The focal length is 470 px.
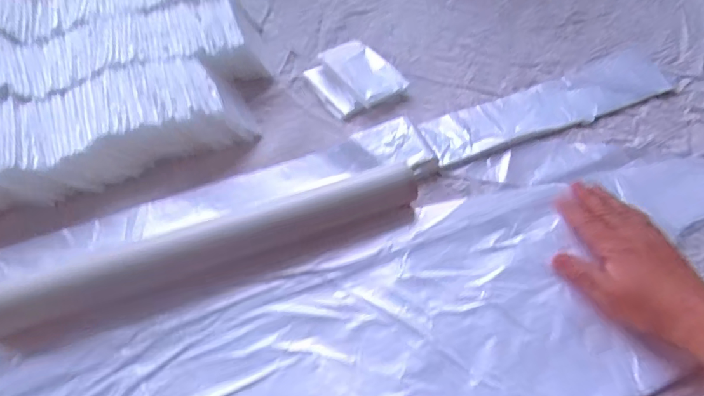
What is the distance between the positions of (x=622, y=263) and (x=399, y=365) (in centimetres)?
19.5

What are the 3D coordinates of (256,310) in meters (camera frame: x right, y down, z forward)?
(-0.077, 0.091, 0.379)

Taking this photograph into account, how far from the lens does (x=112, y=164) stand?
0.439 m

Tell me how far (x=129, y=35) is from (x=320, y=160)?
0.818ft

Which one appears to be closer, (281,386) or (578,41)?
(281,386)

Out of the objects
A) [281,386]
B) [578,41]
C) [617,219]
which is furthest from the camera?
[578,41]

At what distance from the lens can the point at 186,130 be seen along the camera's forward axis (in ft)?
1.461

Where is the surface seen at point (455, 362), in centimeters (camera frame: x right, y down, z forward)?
(8.0, 12.6, 36.0)

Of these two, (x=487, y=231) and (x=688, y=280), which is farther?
(x=487, y=231)

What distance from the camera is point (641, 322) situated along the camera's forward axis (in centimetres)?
35.8

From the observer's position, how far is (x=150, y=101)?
17.44 inches

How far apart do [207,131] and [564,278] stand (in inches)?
13.77

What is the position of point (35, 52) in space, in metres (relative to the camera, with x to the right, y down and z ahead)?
(-0.322, -0.148, 0.478)

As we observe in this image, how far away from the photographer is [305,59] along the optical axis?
56.3cm

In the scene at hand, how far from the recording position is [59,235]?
0.410 m

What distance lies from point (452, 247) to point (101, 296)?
0.957 ft

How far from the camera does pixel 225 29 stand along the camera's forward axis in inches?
19.89

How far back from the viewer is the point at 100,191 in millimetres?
445

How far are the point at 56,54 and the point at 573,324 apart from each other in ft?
1.805

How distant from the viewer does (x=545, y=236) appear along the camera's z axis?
42.1 cm

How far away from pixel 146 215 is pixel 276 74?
0.733 ft

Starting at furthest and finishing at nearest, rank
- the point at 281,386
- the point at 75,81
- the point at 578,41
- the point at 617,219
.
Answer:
the point at 578,41 > the point at 75,81 > the point at 617,219 > the point at 281,386

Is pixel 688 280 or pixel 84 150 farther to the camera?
pixel 84 150
